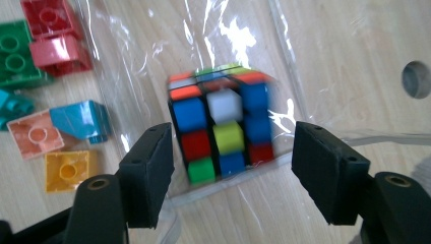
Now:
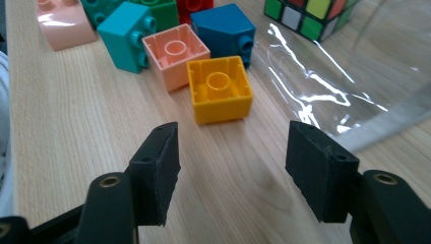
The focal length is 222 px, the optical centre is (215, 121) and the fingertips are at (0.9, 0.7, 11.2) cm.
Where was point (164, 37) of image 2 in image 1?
[27, 123]
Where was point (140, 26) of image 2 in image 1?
[4, 112]
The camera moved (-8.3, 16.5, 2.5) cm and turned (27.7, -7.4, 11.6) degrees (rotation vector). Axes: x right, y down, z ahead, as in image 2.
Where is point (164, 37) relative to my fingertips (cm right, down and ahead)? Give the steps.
Match in image 1: (27, 123)
Lens distortion: small
Without the rotation = (27, 123) rotated by (-27.7, 7.4, -11.6) degrees = (61, 274)
Disparity in y = 274 - 37 = 237 px
Pixels from centre = 274 - 121 = 153 px
Depth = (focal length * move down - pixels from centre * move ahead) / disparity = (222 * 16.5 - 153 * 2.5) / 237 = (3663 - 382.5) / 237 = 3280.5 / 237 = 13.8 cm
Right of the camera = (x - centre x) * depth / focal length = (164 - 215) * 13.8 / 222 = -3.2 cm
Down from the camera = (y - centre y) * depth / focal length = (37 - 121) * 13.8 / 222 = -5.2 cm
Offset = (right, down, depth) - fingertips = (-3.2, -5.2, 13.8) - (0.9, 0.7, 11.2) = (-4.1, -5.9, 2.6) cm
Between the fingers? no
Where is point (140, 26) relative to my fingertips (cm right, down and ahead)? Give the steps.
Match in image 1: (4, 112)
Lens distortion: small
Without the rotation = (4, 112) rotated by (-27.7, 7.4, -11.6) degrees = (41, 264)
Disparity in y = 264 - 26 = 238 px
Pixels from centre = 264 - 121 = 143 px
Depth = (focal length * move down - pixels from centre * move ahead) / disparity = (222 * 16.5 - 143 * 2.5) / 238 = (3663 - 357.5) / 238 = 3305.5 / 238 = 13.9 cm
Right of the camera = (x - centre x) * depth / focal length = (140 - 215) * 13.9 / 222 = -4.7 cm
Down from the camera = (y - centre y) * depth / focal length = (26 - 121) * 13.9 / 222 = -5.9 cm
Offset = (right, down, depth) - fingertips = (-4.7, -5.9, 13.9) - (0.9, 0.7, 11.2) = (-5.6, -6.6, 2.7) cm
Between the fingers? no
